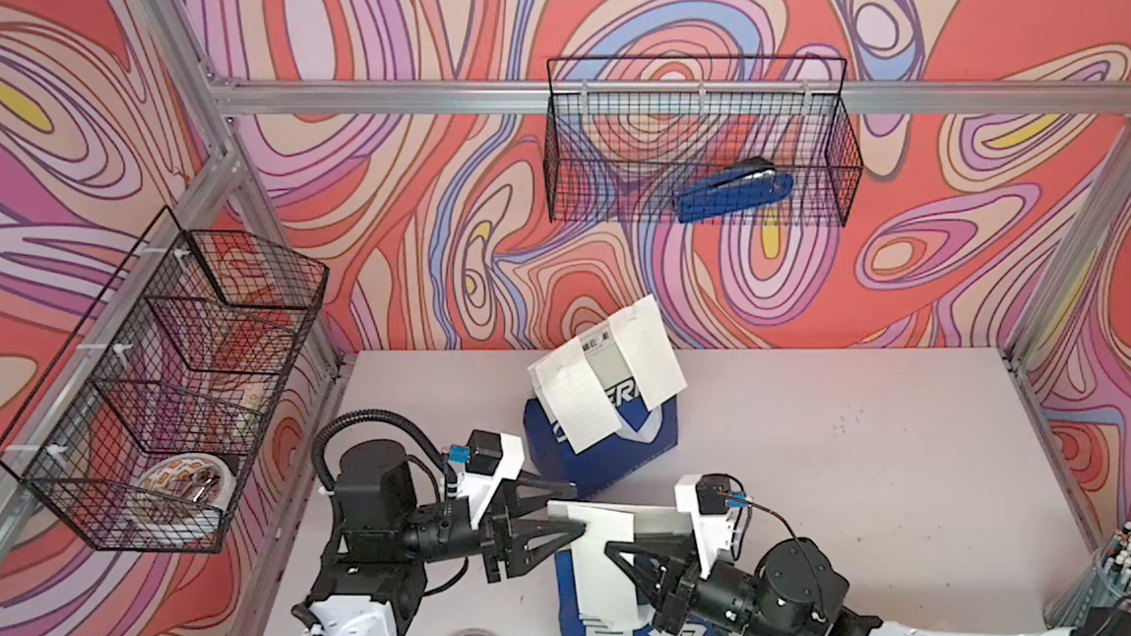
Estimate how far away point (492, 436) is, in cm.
64.9
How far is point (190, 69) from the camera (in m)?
0.857
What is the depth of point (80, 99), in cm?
71.6
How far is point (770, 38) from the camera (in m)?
0.888
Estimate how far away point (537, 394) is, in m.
0.887
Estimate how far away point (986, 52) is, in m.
0.897
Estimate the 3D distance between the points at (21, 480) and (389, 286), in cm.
61.6
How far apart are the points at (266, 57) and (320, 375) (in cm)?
52.5
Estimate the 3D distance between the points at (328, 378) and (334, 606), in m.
0.770
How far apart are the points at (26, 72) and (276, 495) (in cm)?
61.5
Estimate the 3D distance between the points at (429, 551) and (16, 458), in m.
0.362
